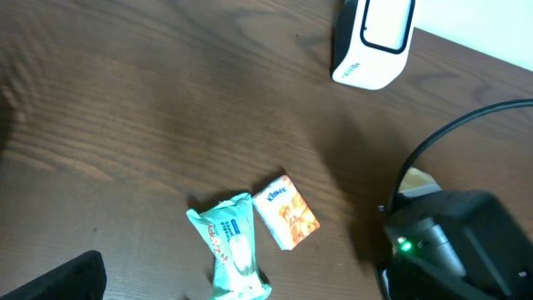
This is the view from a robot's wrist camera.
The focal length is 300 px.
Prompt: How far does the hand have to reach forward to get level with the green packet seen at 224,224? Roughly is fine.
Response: 0.18m.

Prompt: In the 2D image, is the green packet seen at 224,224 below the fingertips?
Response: No.

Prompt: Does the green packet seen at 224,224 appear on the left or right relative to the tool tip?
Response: Left.

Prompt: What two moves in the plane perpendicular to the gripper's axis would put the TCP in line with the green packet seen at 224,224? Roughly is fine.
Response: Left 0.02m, down 0.12m.

